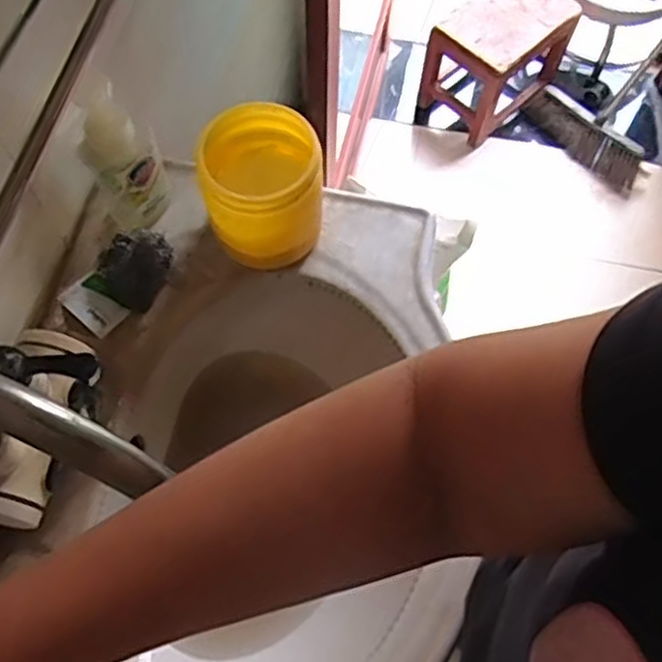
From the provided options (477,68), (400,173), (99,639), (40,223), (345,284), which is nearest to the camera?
(99,639)

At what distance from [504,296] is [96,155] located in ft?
3.998

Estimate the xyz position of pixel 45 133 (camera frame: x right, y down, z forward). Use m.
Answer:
(-0.149, -0.103, 0.363)

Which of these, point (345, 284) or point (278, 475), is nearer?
point (278, 475)

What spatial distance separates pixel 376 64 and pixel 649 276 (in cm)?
78.9

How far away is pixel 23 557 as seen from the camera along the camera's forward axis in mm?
587

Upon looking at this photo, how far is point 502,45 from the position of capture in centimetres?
148.5

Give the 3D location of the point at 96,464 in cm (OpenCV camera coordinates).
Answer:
(-10.4, 5.9, 31.3)

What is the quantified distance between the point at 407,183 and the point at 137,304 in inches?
44.73

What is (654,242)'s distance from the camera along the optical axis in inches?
62.40

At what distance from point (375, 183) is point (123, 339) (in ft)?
3.745

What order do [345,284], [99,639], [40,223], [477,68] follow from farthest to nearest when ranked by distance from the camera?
1. [477,68]
2. [345,284]
3. [40,223]
4. [99,639]

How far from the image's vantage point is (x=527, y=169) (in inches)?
66.72

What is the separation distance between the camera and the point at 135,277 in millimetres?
654

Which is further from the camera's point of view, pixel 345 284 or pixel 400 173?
pixel 400 173

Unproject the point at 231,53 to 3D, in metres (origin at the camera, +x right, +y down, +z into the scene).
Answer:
(-0.184, -0.513, 1.299)

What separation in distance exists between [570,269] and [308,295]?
42.39 inches

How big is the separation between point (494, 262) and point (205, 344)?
1.123m

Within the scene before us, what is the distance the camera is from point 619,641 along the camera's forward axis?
203 millimetres

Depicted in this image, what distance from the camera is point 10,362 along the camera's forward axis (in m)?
0.504

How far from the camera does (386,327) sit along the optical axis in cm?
68.2

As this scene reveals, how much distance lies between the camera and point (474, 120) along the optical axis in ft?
5.540
